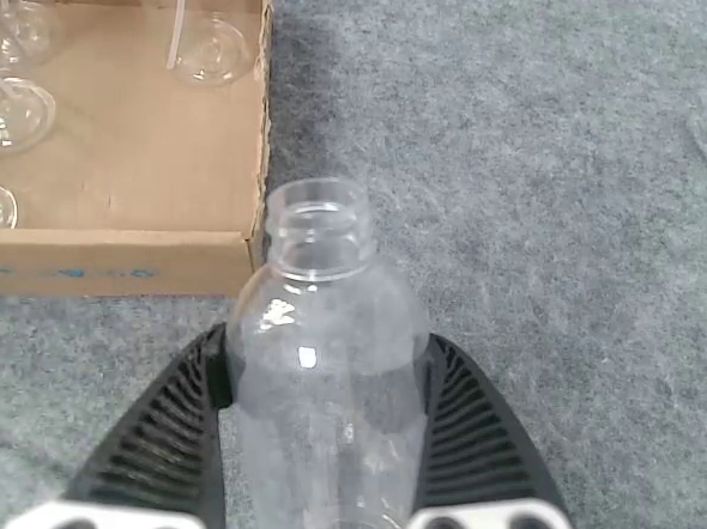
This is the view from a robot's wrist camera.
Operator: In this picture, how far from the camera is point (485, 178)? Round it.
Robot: The camera is 0.25 metres from point (485, 178).
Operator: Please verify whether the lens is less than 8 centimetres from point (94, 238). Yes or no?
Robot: no
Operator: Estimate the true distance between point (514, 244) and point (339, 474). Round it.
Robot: The distance is about 0.14 metres.
